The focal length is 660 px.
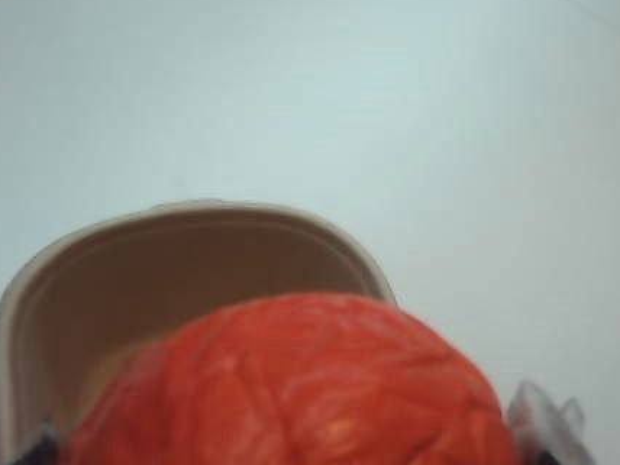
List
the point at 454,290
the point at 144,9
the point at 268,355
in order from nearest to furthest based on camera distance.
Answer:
the point at 268,355
the point at 454,290
the point at 144,9

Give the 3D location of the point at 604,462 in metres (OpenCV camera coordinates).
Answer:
(0.111, 0.086, 0.246)

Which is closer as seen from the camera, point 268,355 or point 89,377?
point 268,355

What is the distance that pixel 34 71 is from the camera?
0.299 meters

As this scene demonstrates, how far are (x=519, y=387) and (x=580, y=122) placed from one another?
19.2 centimetres

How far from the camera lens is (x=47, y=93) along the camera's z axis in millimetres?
293

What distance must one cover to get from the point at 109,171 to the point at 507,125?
8.42 inches

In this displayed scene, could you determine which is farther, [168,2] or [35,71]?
[168,2]

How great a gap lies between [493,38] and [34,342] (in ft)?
1.103

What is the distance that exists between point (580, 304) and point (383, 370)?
23.5cm

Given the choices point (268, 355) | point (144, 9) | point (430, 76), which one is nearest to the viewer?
point (268, 355)

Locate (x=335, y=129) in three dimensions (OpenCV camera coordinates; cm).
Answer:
(1.3, -5.1, 32.3)

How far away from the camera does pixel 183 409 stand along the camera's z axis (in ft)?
0.267

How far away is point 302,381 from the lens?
0.082 meters

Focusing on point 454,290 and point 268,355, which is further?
point 454,290

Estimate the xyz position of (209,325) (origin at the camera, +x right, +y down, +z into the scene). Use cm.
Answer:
(-1.4, 1.3, 9.5)

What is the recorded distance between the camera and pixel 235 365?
8.5 centimetres

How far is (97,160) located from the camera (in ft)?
0.909

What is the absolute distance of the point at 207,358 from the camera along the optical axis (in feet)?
0.284

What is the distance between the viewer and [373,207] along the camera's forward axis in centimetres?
29.7

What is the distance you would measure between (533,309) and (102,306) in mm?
178

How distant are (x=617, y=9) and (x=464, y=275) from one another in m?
0.320

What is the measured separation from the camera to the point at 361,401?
0.080 m
